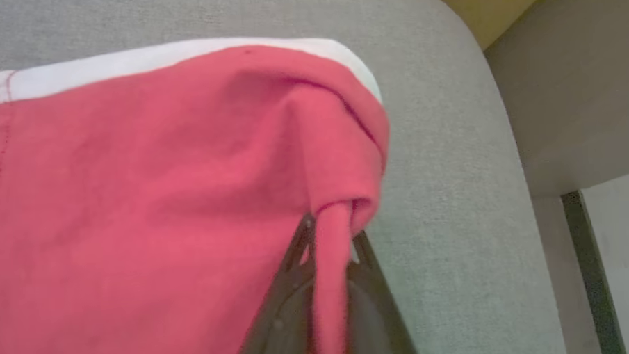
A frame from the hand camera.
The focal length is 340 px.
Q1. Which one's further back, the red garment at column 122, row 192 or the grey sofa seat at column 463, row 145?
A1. the grey sofa seat

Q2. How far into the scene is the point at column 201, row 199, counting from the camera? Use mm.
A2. 148 mm

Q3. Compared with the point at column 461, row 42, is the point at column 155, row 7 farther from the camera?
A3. no

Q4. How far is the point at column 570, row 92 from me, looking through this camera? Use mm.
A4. 402 mm

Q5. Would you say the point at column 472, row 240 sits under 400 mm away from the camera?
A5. yes

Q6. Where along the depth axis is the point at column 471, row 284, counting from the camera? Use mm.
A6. 201 mm

